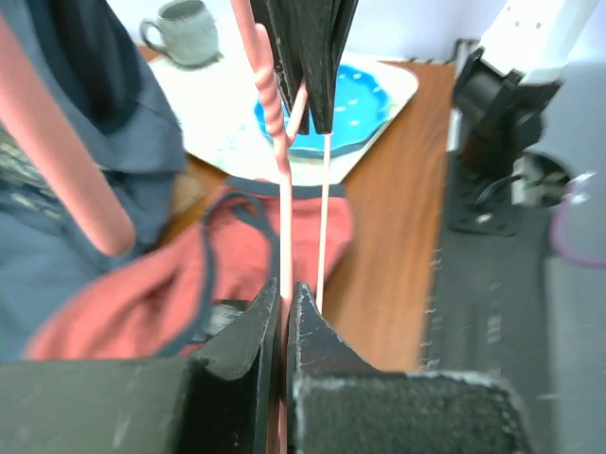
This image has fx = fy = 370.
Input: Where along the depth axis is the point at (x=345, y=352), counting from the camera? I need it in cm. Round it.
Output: The depth is 8 cm.
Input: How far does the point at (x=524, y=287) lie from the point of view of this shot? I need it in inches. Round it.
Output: Somewhere near 15 in.
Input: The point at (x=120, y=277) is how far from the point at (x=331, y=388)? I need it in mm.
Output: Estimated: 375 mm.
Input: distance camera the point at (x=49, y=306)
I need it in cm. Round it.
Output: About 33 cm from the camera.
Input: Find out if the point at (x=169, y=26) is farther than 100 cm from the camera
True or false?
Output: False.
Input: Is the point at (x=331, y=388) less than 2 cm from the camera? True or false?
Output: False.
